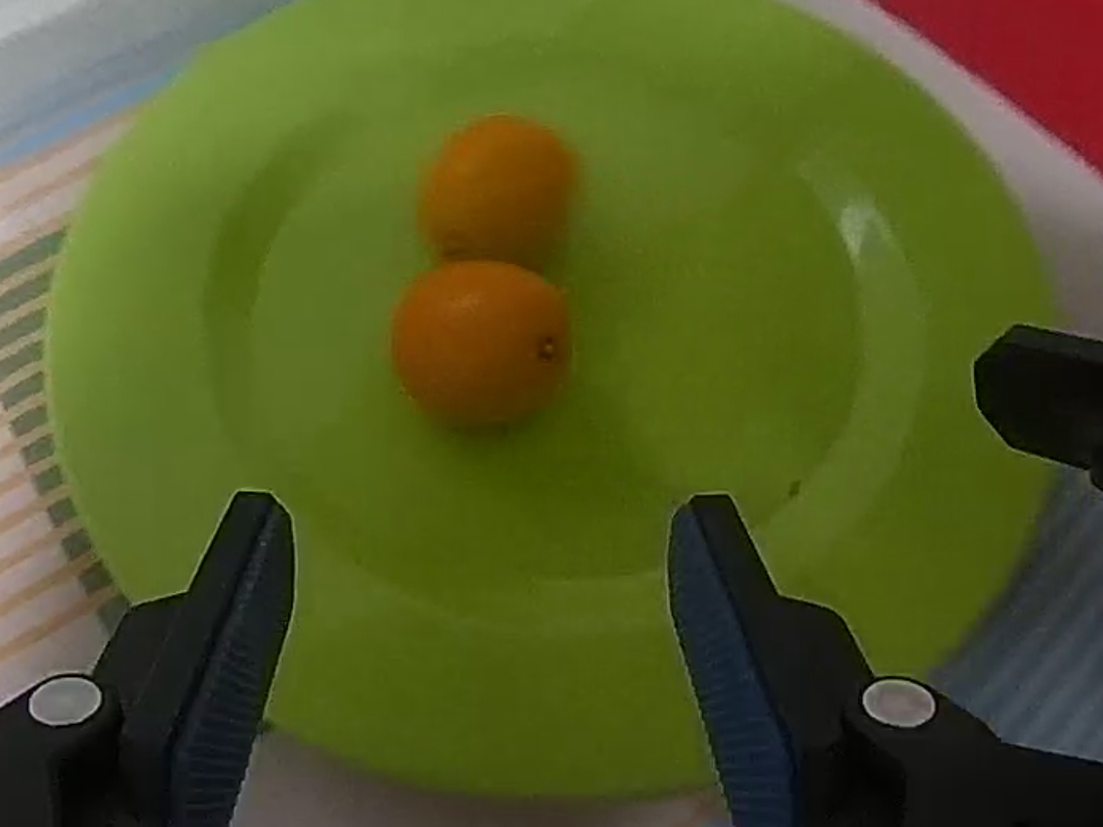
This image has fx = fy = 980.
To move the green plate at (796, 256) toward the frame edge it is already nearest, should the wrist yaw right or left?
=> left
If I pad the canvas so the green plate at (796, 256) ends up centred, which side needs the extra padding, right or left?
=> right
